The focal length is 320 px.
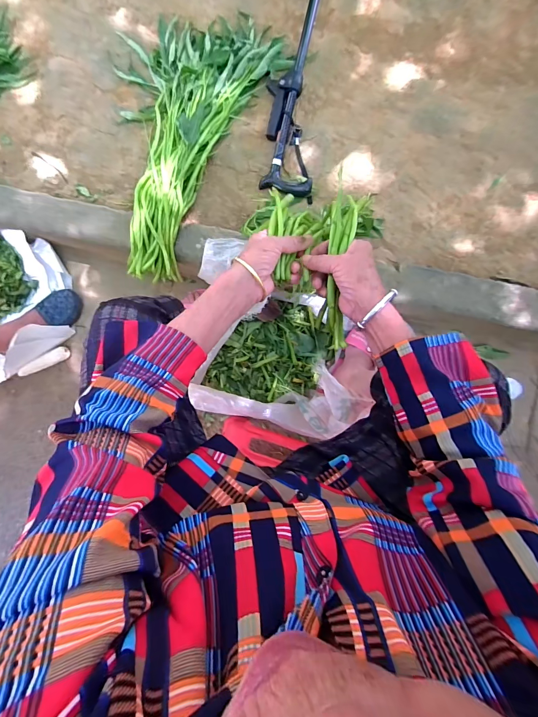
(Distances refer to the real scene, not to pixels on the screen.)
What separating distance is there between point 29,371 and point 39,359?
0.120 ft

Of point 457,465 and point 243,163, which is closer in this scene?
point 457,465

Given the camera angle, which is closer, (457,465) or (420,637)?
(420,637)

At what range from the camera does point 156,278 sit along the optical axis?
69.6 centimetres

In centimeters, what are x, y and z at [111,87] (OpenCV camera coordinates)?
(-37.5, -64.6, 75.7)

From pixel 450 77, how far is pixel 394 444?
846mm

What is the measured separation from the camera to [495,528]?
0.261 metres

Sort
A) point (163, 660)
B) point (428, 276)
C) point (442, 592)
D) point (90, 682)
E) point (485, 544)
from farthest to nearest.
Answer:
point (428, 276) > point (485, 544) > point (442, 592) > point (163, 660) > point (90, 682)

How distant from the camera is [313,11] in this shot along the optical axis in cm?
69.4

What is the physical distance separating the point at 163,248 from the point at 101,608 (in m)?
0.630

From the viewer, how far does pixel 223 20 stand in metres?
0.737

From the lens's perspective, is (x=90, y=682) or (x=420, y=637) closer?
(x=90, y=682)

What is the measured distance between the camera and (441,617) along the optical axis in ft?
0.697

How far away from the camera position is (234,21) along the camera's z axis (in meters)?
0.757

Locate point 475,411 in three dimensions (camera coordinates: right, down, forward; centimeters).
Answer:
(20.9, 5.4, 32.1)

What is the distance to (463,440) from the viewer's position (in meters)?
0.314

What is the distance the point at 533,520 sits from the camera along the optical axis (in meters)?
0.267

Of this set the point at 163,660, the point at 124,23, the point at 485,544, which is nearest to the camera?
the point at 163,660

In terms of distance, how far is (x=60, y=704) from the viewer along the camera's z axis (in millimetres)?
136

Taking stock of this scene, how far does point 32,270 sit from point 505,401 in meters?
1.017

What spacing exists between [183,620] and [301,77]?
3.075 feet

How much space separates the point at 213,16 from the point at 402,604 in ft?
3.760

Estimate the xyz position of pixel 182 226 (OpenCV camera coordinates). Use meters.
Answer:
(-0.193, -0.293, 0.708)
